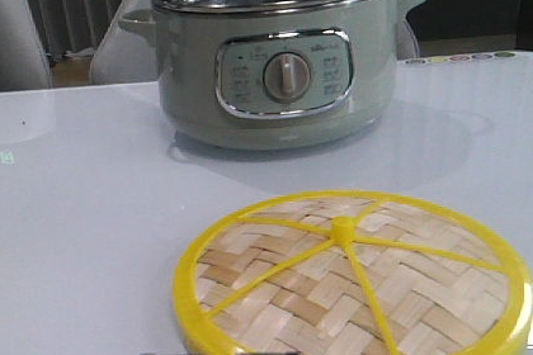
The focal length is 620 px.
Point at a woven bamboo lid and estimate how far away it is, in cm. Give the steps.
Location: (400, 298)
Edge pixels: (175, 304), (532, 304)
Span in pixels = 532 − 175 = 357 px
Actual span ≈ 20.6 cm
Depth = focal length × actual span ÷ span in pixels = 620 × 20.6 ÷ 357 = 35.8 cm
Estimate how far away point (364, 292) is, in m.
0.353
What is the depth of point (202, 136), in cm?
60.3
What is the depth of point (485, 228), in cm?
42.6
